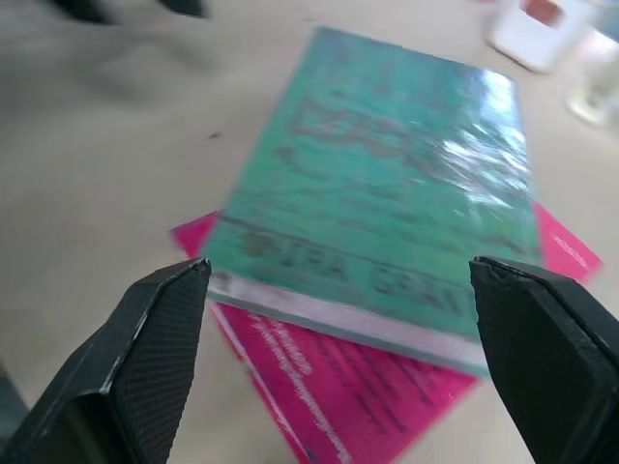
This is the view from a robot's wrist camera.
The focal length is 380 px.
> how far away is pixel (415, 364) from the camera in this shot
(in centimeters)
16.2 cm
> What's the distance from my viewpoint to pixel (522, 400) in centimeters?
7.4 cm
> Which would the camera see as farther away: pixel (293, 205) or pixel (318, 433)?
Pixel (293, 205)
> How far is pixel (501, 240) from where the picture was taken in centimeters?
17.6 cm
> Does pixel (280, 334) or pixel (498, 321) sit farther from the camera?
Pixel (280, 334)
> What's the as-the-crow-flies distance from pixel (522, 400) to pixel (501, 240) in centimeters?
11.7 cm
